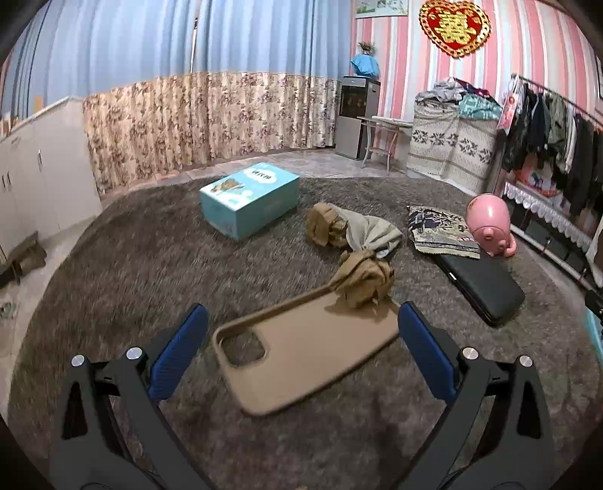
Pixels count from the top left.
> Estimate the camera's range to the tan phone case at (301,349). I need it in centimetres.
15.6
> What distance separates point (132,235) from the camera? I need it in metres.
0.242
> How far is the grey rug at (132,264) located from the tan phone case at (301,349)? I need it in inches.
7.8
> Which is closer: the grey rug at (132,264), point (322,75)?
grey rug at (132,264)
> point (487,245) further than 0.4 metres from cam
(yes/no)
No.
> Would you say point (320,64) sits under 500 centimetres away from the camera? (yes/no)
Yes.
